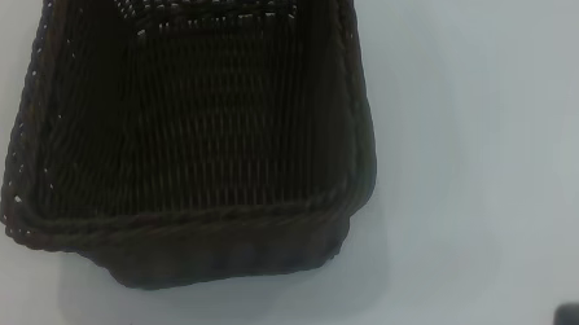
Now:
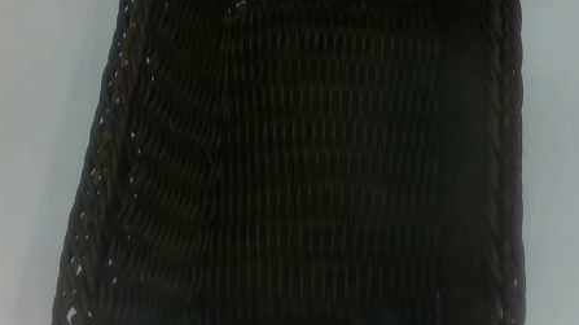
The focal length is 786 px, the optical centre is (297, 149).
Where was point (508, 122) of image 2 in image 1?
[346, 35]
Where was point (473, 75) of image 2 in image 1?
[322, 27]
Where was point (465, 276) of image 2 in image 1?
[332, 150]
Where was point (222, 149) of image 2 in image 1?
[134, 126]
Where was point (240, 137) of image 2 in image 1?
[148, 116]
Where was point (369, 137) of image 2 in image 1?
[254, 103]
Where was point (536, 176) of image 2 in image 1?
[390, 122]
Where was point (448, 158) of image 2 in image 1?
[316, 103]
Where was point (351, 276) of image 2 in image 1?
[249, 195]
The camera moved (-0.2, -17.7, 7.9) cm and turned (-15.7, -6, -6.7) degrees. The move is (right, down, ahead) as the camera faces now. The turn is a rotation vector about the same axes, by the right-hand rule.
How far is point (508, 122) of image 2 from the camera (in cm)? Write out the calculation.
Match in image 1: (346, 35)
Lens distortion: small
With the camera's turn undone = (346, 35) rotated by (15.7, 6, 6.7) degrees = (465, -191)
Parallax in y = -191 − 122 = -313 px
Pixels from centre = -191 − 149 = -340 px
Depth = (focal length × move down − pixels from centre × move ahead) / parallax = (786 × (-17.7) − (-340) × 7.9) / (-313) = (-13912.2 − (-2686)) / (-313) = -11226.2 / (-313) = 35.9 cm
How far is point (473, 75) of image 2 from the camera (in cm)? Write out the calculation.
Match in image 1: (322, 27)
Lens distortion: small
With the camera's turn undone = (322, 27) rotated by (15.7, 6, 6.7) degrees = (440, -202)
Parallax in y = -202 − 75 = -277 px
Pixels from centre = -202 − 149 = -351 px
Depth = (focal length × move down − pixels from centre × move ahead) / parallax = (786 × (-17.7) − (-351) × 7.9) / (-277) = (-13912.2 − (-2772.9)) / (-277) = -11139.3 / (-277) = 40.2 cm
